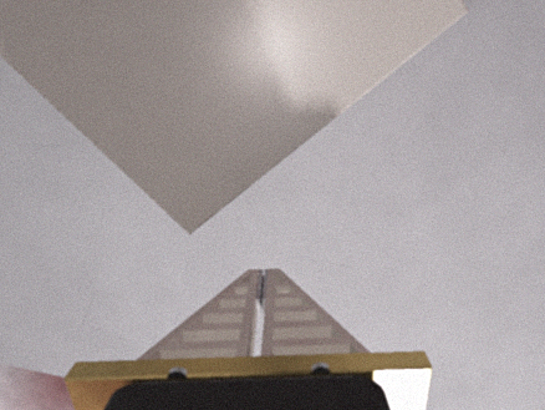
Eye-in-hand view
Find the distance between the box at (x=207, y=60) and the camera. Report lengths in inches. around 4.0 in
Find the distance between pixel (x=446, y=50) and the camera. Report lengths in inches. around 5.9 in
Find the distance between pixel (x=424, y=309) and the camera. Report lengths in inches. around 8.1 in
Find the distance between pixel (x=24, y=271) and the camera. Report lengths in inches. around 7.8 in
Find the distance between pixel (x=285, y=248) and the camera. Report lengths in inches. around 7.5 in
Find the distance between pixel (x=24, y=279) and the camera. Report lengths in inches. around 7.9 in
